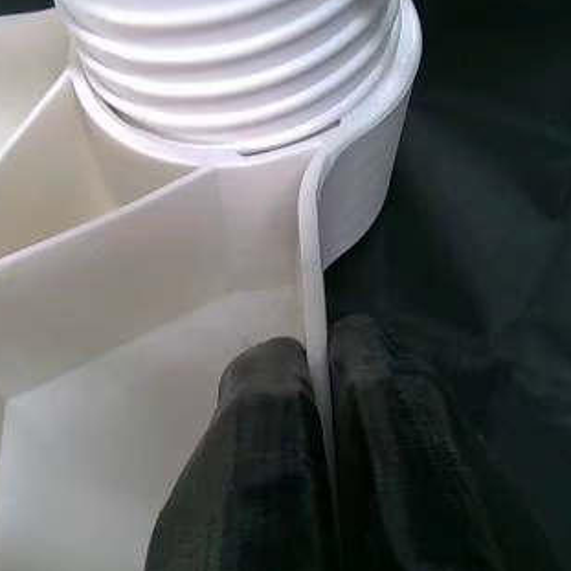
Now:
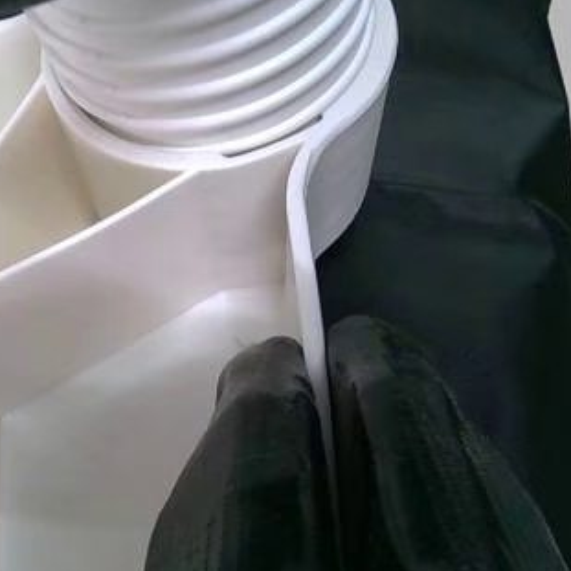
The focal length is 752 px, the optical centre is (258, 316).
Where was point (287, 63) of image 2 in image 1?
moved
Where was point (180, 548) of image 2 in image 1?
on the gripper
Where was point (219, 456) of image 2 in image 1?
on the gripper
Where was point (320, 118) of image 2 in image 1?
moved
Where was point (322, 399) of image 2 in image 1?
on the gripper
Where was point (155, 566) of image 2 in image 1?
on the gripper
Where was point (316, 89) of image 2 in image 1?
moved
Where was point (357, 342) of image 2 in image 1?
on the gripper
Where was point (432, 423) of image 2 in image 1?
on the gripper
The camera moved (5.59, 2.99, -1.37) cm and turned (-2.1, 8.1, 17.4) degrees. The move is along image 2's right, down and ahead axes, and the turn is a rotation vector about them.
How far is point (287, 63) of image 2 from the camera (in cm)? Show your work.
In image 1: it moved, so can't triangulate
Depth by eye ≈ 10.4 cm
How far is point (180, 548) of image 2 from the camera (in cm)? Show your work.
In image 1: it moves with the camera, so can't triangulate
Depth by eye ≈ 6.5 cm
